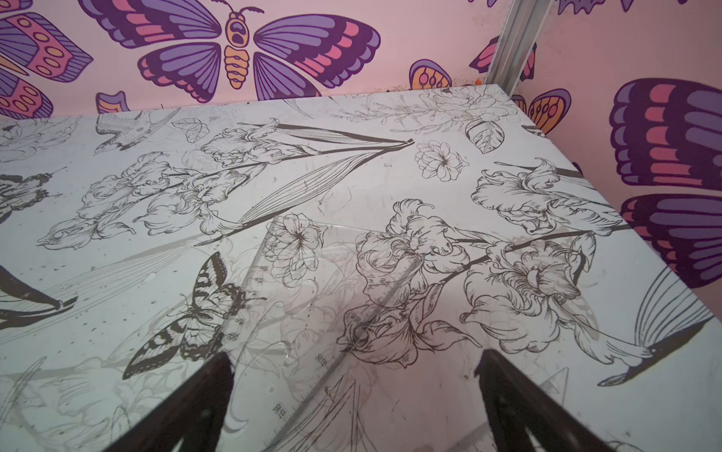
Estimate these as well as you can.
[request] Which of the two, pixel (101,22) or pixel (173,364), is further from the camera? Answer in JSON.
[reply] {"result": "pixel (101,22)"}
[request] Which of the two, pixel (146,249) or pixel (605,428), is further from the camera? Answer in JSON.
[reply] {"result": "pixel (146,249)"}
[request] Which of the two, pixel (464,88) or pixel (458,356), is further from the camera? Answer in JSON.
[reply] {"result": "pixel (464,88)"}
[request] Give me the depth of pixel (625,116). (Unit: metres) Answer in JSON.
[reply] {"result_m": 0.253}
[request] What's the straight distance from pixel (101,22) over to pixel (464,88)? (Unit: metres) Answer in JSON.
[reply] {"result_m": 0.493}
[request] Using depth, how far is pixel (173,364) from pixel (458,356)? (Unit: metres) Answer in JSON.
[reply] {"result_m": 0.184}
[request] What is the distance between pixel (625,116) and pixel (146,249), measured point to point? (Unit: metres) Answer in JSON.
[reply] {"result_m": 0.468}
